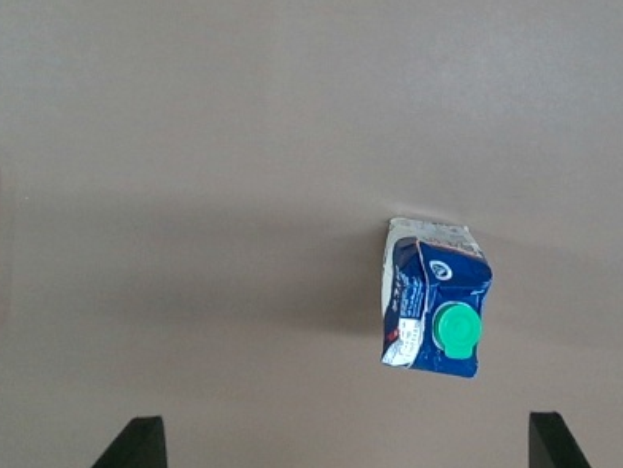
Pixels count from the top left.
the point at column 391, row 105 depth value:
57.4 cm.
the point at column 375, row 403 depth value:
62.6 cm.
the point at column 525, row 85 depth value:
55.6 cm.
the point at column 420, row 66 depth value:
56.5 cm.
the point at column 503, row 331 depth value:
59.8 cm.
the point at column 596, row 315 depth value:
58.4 cm.
